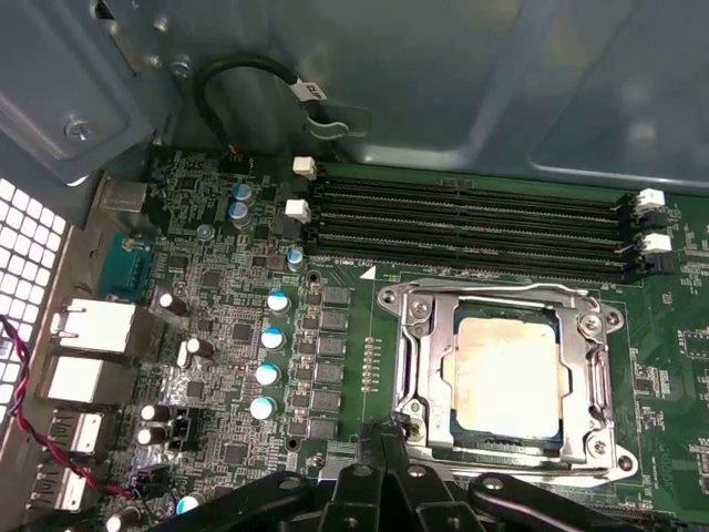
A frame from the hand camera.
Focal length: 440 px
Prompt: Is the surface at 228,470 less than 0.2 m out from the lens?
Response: Yes.

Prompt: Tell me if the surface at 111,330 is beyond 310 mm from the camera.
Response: No.

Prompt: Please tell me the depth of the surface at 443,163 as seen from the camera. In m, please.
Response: 0.204 m.

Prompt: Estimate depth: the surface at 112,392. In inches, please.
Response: 6.2 in.

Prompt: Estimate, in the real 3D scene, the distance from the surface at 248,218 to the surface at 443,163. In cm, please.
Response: 9.3 cm.

